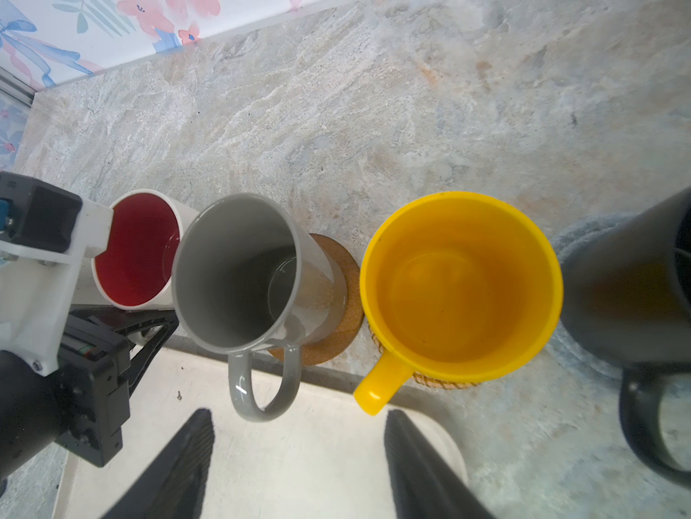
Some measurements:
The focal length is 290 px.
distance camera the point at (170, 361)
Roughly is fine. I'd say 11 inches.
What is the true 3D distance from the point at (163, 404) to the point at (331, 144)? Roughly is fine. The distance is about 12 inches.
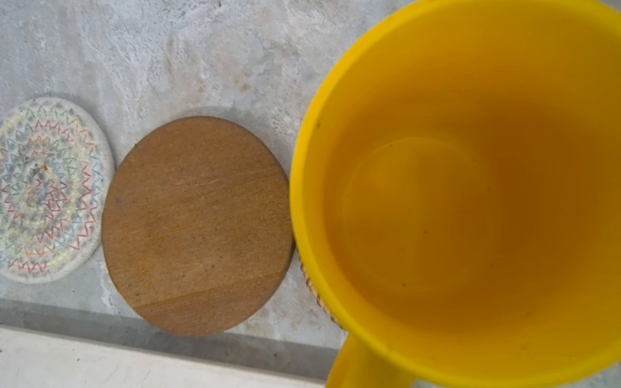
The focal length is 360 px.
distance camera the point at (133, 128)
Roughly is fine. I'd say 8 inches.
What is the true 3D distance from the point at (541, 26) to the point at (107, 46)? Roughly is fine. The distance is about 9 inches.
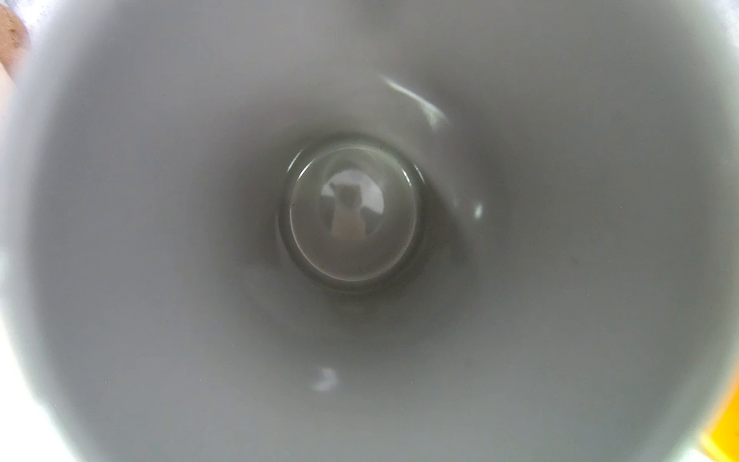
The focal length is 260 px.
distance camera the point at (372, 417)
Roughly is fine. I'd say 3 inches.
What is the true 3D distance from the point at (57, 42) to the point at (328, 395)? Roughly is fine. The distance is about 4 inches.
